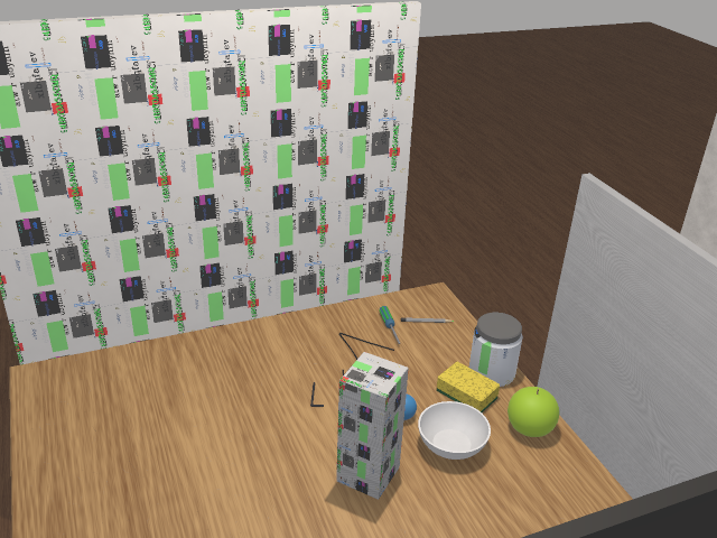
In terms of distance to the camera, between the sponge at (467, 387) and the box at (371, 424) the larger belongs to the sponge.
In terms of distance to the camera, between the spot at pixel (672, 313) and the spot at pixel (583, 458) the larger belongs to the spot at pixel (672, 313).
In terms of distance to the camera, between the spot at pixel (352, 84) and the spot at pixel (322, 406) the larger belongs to the spot at pixel (352, 84).
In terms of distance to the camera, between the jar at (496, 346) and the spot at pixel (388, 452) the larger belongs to the jar at (496, 346).
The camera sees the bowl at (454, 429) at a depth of 1.21 m.
